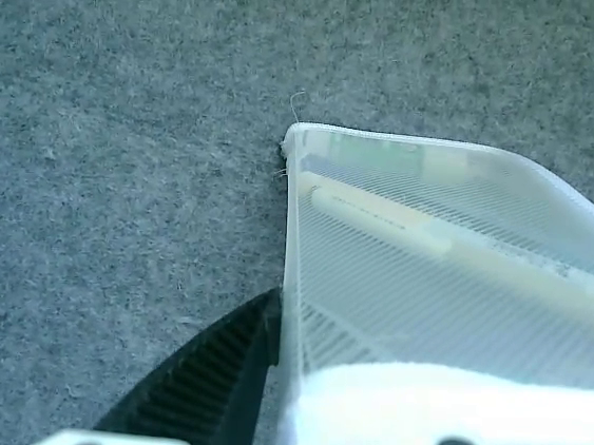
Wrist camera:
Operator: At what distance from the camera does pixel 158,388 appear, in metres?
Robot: around 0.10 metres
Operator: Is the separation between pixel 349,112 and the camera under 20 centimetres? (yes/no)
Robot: no
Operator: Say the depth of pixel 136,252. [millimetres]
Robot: around 261 millimetres
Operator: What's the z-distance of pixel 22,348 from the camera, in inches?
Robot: around 10 inches
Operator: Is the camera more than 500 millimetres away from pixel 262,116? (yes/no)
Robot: no
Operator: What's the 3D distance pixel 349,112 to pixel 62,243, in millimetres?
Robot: around 172 millimetres
